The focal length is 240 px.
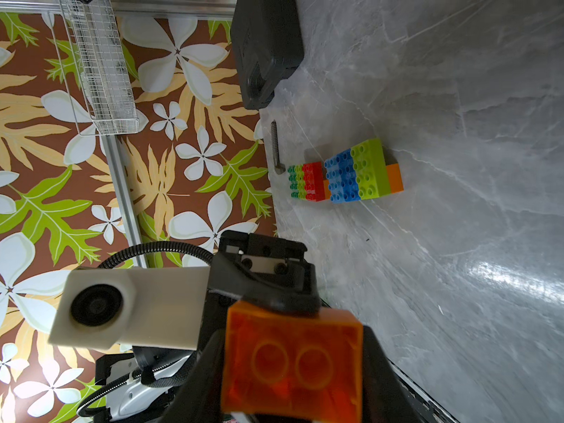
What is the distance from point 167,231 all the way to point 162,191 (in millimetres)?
110

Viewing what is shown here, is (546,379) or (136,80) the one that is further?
(136,80)

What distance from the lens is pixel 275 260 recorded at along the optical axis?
0.526ft

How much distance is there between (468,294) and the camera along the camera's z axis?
24.9cm

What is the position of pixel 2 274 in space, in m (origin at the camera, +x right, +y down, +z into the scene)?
(-0.685, 0.143, 0.555)

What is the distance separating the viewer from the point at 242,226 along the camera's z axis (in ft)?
2.559

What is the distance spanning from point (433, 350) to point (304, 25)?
0.491m

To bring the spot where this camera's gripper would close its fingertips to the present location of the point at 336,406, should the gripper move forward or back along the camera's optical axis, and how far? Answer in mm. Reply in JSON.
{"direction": "back", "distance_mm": 17}

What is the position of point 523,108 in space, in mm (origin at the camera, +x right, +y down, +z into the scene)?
(178, -71, 182)

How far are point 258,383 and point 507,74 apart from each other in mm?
257

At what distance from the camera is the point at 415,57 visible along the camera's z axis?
0.809 ft

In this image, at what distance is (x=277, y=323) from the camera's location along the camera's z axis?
0.083 meters

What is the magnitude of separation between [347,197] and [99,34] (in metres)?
0.587

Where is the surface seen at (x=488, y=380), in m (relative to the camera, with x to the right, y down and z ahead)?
(0.208, 0.160, 0.249)

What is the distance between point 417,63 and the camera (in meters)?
0.246

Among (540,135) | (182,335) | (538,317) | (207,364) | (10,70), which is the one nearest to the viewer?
(207,364)

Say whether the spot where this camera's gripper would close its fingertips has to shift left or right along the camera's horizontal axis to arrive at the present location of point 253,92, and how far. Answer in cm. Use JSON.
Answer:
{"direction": "left", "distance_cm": 6.4}

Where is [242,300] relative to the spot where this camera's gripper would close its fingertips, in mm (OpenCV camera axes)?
(-13, -16, 1)

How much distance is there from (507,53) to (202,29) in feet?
2.392

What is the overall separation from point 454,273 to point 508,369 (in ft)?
0.283

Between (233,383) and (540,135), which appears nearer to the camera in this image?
(233,383)

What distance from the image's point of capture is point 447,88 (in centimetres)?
22.6

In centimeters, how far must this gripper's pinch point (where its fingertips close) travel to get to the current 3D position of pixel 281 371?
1.5

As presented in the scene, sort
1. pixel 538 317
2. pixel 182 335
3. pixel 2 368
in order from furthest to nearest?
1. pixel 2 368
2. pixel 538 317
3. pixel 182 335

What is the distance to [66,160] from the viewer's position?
22.70 inches

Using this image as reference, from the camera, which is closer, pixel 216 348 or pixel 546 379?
pixel 216 348

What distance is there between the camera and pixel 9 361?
58.2 cm
